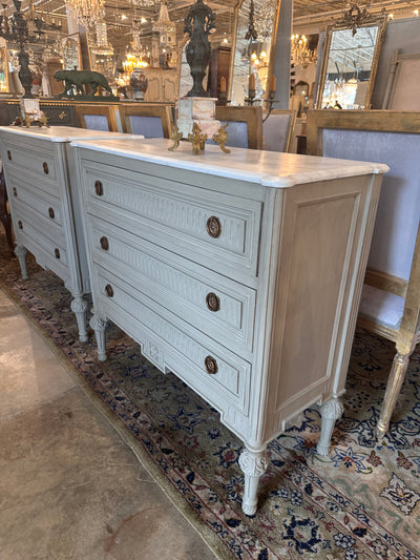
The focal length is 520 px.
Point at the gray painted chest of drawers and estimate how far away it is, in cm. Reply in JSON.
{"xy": [231, 275], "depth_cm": 163.2}
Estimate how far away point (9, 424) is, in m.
2.12
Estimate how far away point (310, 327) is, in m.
1.73
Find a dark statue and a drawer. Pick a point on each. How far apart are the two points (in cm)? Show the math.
Dark statue: pixel (82, 81), depth ≈ 404.5 cm
Drawer: pixel (177, 218), depth ≈ 175.4 cm
Gap in the image plane ≈ 159.6 cm
Depth gap = 404.5 - 175.4 = 229.1 cm
Distance = √(gap in the image plane² + depth gap²) = √(159.6² + 229.1²) = 279.2 cm
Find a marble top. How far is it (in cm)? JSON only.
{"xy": [235, 162], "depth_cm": 167.2}
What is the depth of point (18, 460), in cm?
196.6
